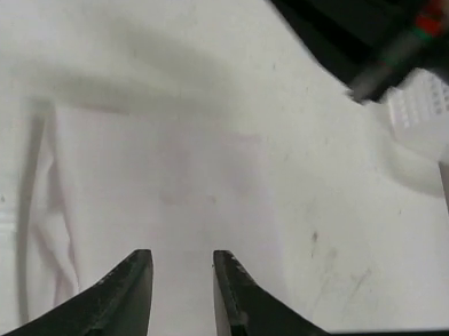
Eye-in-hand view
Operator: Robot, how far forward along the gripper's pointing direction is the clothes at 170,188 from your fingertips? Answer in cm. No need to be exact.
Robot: Around 11 cm.
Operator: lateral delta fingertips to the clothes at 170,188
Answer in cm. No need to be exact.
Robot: Left by 1 cm.
